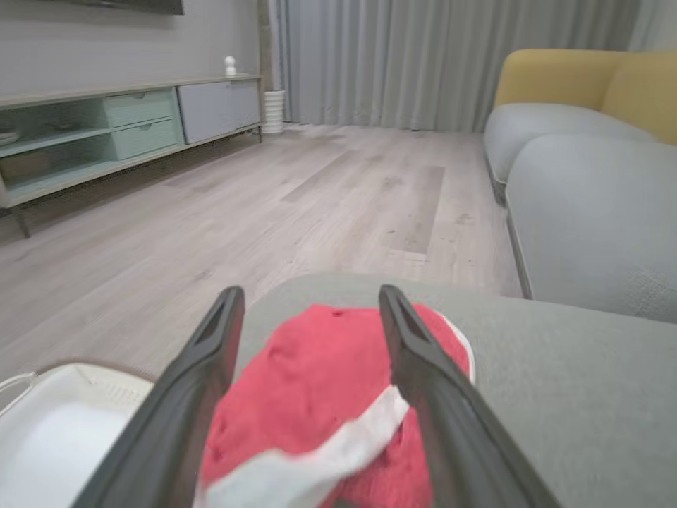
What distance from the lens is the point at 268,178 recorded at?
78.86 inches

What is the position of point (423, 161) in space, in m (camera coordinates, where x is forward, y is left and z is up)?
(2.391, -0.564, 0.614)

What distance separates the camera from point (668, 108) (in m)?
1.537

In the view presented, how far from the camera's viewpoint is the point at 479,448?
6.0cm

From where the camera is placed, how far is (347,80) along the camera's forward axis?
3543 mm

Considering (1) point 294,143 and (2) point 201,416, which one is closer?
(2) point 201,416

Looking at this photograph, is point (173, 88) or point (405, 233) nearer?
point (405, 233)

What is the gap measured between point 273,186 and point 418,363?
1.886 meters

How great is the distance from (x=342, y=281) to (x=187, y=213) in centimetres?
132.4

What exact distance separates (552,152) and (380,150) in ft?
5.344

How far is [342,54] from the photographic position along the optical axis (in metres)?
3.451

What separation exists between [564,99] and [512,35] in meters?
1.083

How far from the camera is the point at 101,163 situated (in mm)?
1605

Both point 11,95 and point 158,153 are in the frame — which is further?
point 158,153

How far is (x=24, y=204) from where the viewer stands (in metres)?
1.564

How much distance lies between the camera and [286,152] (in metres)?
2.590

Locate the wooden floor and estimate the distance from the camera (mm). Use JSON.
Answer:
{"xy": [280, 197], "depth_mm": 1724}

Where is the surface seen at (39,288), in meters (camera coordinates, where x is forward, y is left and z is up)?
(0.981, 0.935, -0.105)

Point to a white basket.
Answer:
[56,423]
